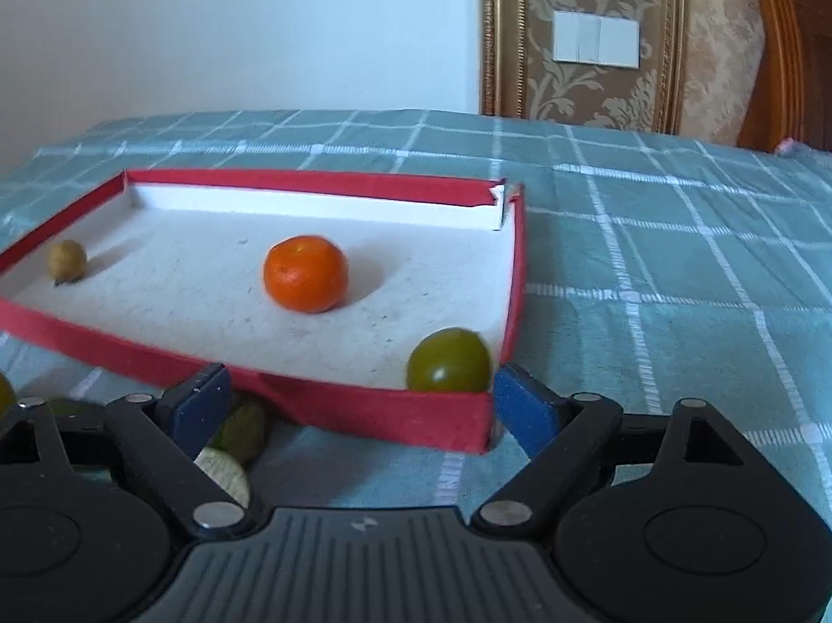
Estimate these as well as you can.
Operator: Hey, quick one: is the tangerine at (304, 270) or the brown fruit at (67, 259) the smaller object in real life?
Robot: the brown fruit
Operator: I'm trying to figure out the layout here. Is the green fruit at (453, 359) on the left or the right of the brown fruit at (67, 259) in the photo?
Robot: right
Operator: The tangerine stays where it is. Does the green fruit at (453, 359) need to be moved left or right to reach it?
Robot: left
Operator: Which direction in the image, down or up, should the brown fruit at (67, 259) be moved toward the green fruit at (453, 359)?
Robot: down
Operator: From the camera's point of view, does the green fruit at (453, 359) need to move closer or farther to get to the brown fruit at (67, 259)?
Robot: farther
